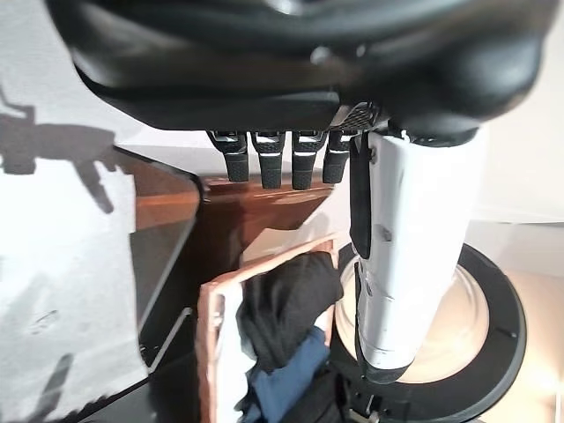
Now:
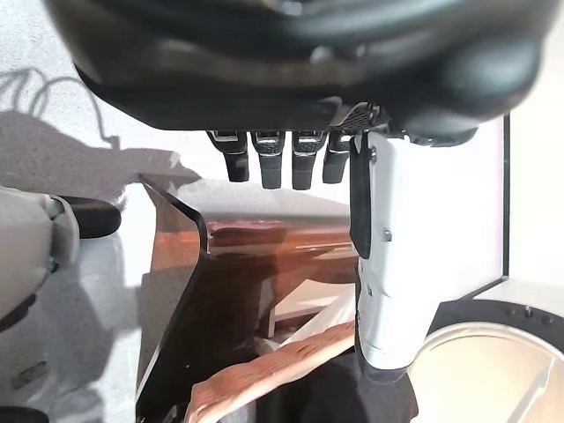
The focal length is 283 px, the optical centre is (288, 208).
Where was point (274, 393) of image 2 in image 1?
[254, 281]
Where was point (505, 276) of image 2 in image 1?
hidden
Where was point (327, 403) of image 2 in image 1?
[287, 284]
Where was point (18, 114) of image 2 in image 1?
out of view
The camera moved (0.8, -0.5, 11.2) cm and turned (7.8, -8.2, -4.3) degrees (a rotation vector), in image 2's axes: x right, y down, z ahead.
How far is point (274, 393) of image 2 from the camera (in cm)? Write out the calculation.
Same point in image 1: (254, 281)
Lens distortion: small
Corrected for the turn = (254, 281) rotated by (-7.8, 8.2, 4.3) degrees = (287, 322)
Shift in y = 322 − 393 = -71 px
Pixels from centre = 322 − 208 = 114 px
Depth = (focal length × move down − pixels from centre × move ahead) ÷ shift = (283 × (-0.5) − 114 × 11.2) ÷ (-71) = (-141.5 − 1276.8) ÷ (-71) = -1418.3 ÷ (-71) = 20.0 cm
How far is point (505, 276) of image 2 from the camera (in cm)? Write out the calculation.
Same point in image 1: hidden, so can't triangulate
Depth ≈ 139.1 cm
